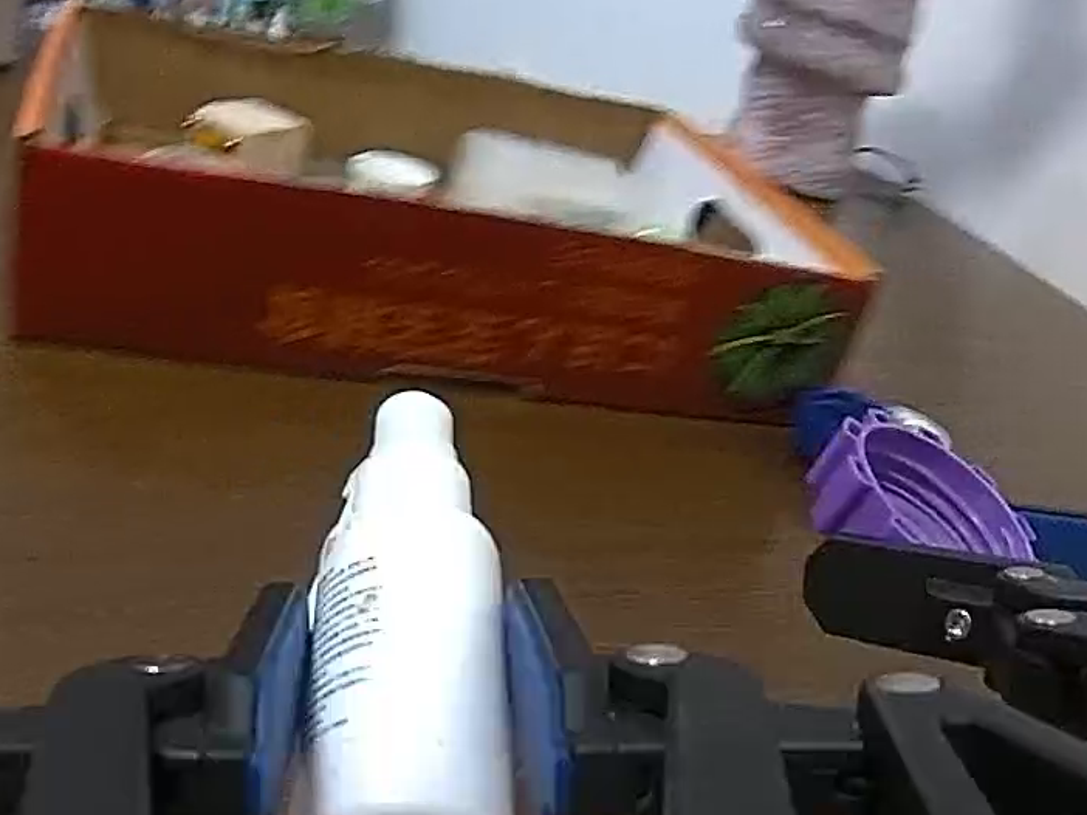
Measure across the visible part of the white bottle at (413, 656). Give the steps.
Physical size: about 2.3 cm
Edges: (312, 656), (504, 656)
Apparent size = 504 - 312 = 192 px
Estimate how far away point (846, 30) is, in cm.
78.6
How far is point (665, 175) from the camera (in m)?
0.610
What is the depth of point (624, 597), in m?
0.328
